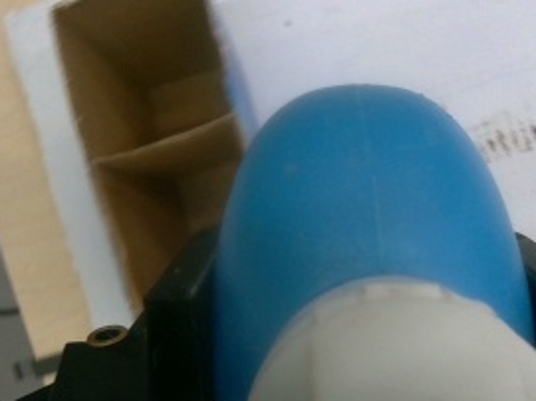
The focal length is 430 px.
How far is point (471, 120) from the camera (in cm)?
42.6
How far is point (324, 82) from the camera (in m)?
0.426
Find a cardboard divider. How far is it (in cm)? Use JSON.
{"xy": [139, 54], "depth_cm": 35.3}
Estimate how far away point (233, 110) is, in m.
0.267
